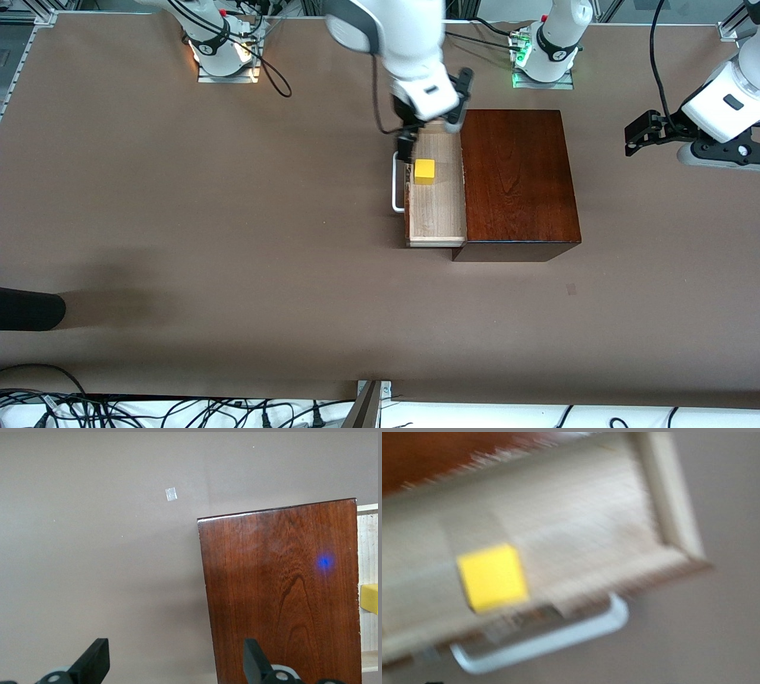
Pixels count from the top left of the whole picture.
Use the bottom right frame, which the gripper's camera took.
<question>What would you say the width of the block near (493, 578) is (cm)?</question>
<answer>5.7 cm</answer>
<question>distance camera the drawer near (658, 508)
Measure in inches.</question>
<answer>15.1 in</answer>
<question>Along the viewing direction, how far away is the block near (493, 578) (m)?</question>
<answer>0.350 m</answer>
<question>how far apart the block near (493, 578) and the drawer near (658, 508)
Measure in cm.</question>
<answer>17.8 cm</answer>
